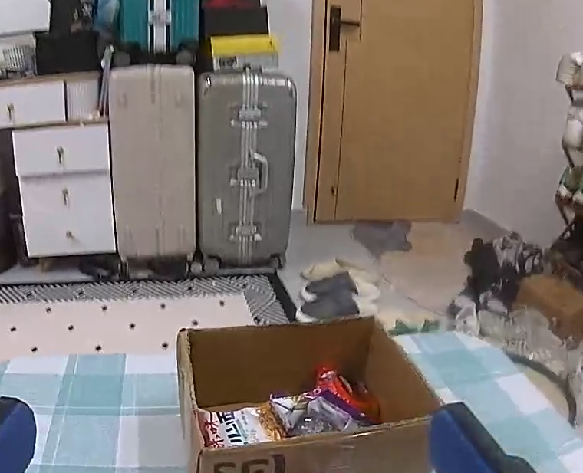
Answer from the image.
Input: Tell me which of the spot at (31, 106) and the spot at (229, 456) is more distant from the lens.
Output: spot at (31, 106)
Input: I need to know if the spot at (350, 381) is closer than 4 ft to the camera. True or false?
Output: true
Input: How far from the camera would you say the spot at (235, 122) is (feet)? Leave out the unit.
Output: 6.9
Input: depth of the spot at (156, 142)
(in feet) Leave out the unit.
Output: 6.7
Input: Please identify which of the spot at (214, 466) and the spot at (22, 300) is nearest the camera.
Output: spot at (214, 466)
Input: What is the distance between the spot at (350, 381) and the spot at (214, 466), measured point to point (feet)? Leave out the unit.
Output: 0.8
